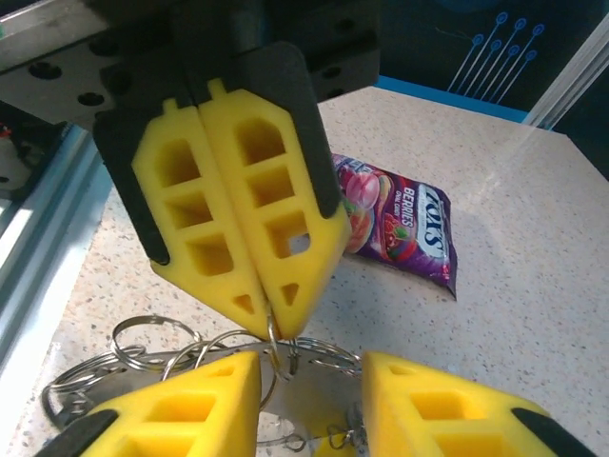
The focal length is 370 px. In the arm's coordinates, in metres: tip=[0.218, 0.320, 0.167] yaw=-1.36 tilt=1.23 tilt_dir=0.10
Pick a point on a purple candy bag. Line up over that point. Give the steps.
Purple candy bag: pixel (398, 214)
Spot straight below the gripper: below the image
Gap right in the image ≈ 0.124 m
Gap up in the image ≈ 0.213 m
Image right, in the arm's axes = (cos(yaw), sin(yaw)) = (cos(-1.36), sin(-1.36)) = (0.209, -0.978)
Image up, in the arm's axes = (-sin(yaw), cos(yaw)) = (0.978, 0.209)
Move = gap right × image right + gap up × image up = 0.124 × (0.209, -0.978) + 0.213 × (0.978, 0.209) = (0.234, -0.077) m
Goal = tip + move = (0.218, 0.320) + (0.234, -0.077) = (0.452, 0.243) m
Distance to move = √(0.234² + (-0.077)²) = 0.246 m
Already lined up (within 0.02 m)? 0.246 ≥ 0.02, so no
